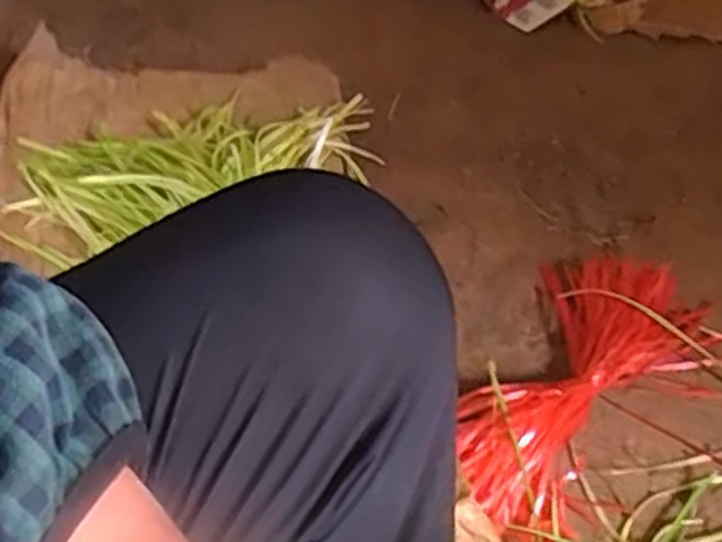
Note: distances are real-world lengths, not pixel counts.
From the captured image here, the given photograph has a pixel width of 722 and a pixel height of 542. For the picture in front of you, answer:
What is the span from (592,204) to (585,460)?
435mm

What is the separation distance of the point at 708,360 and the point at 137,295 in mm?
744

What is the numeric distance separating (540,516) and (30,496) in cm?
56.7

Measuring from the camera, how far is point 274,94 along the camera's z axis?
1052 mm

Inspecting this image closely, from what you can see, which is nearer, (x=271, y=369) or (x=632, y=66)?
(x=271, y=369)

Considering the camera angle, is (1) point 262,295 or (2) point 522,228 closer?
(1) point 262,295

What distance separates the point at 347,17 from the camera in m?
1.501

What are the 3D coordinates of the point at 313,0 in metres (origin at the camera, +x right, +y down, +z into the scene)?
(-0.081, -0.466, 1.548)

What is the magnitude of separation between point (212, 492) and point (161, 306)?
0.246 feet

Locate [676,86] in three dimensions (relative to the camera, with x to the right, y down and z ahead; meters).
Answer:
(0.526, -0.308, 1.453)

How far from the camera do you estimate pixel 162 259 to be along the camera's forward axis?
0.360 metres

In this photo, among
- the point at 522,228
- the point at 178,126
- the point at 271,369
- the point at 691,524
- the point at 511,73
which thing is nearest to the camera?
the point at 271,369

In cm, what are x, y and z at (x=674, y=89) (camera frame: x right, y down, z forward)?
(52.3, -30.2, 145.0)

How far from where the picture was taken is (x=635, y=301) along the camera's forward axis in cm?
95.4

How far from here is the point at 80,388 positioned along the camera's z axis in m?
0.322

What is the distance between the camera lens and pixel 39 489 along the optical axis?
0.944ft

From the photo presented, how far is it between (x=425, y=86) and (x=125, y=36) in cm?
47.3

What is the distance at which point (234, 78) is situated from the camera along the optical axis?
3.492 feet

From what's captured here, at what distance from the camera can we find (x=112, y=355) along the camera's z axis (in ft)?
1.113

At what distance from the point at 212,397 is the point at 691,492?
620 mm

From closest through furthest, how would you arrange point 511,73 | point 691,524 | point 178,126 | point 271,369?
1. point 271,369
2. point 691,524
3. point 178,126
4. point 511,73

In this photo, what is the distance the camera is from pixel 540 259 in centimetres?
107.8

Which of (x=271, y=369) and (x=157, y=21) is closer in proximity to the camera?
(x=271, y=369)
